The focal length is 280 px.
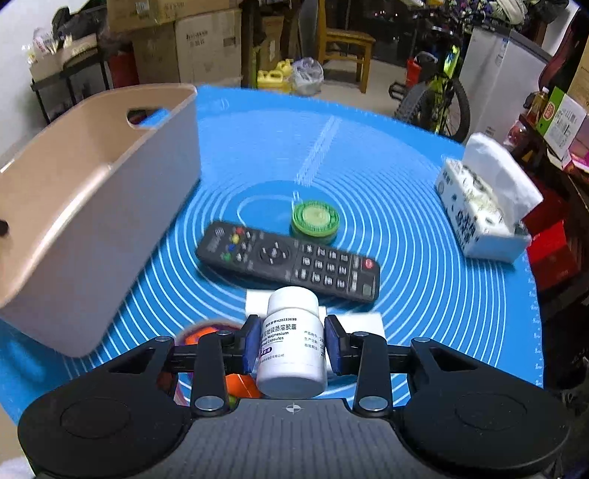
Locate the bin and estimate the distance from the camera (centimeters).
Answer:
(89, 205), 14.7 centimeters

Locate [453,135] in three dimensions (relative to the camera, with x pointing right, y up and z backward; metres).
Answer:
(0.841, 0.569, -1.233)

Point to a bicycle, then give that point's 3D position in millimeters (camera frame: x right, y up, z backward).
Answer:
(440, 97), at (479, 480, -744)

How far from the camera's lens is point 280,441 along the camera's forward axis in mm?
44

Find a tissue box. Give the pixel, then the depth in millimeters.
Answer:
[484, 216], 257 millimeters

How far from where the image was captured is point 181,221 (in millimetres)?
293

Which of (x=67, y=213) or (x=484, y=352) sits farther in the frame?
(x=67, y=213)

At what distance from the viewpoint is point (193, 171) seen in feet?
0.99

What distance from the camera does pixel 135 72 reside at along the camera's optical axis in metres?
0.85

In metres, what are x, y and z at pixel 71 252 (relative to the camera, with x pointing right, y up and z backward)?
(-0.146, -0.005, -0.139)

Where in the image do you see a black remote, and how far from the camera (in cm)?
(287, 261), 24.2 cm

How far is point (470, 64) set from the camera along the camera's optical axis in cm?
117.4

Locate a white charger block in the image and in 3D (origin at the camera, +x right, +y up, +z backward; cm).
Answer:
(361, 319), at (5.2, -6.0, -20.2)

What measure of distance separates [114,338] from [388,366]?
23.5cm

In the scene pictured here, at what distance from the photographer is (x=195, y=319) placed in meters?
0.22

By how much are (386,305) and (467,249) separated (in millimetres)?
129

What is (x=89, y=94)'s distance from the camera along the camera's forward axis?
2.752ft

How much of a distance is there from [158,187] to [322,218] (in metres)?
0.16

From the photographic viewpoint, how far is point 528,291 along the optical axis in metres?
0.26

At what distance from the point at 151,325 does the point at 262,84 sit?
4.739 feet

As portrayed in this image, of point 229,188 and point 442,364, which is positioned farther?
point 229,188

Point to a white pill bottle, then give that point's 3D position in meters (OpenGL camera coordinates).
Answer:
[291,343], at (-0.001, -0.045, -0.116)
